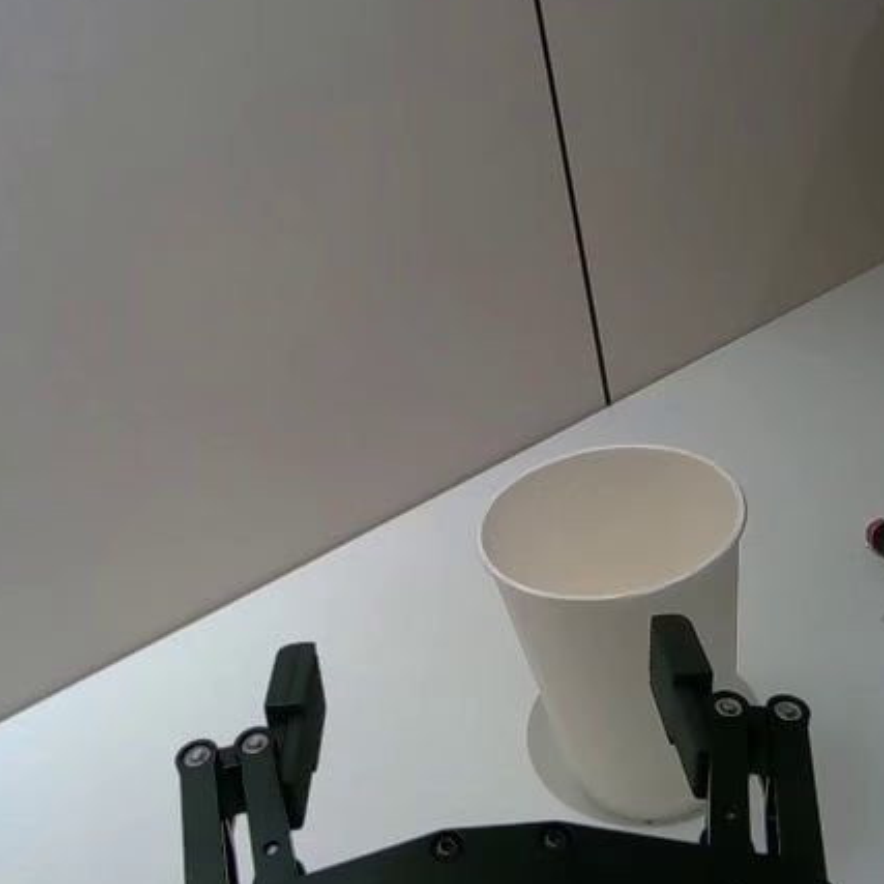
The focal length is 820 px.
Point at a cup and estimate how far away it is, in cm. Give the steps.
Pixel: (605, 555)
Opposite edges: (604, 813), (613, 445)
Size in the image = √((613 − 604)² + (813 − 445)²) = 368 px
Physical size ≈ 13.2 cm
Distance from the camera = focal length × physical size ÷ size in the image = 820 × 13.2 ÷ 368 = 29.4 cm
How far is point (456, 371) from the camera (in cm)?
51.7
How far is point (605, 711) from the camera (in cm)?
25.7
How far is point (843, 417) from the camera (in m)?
0.509
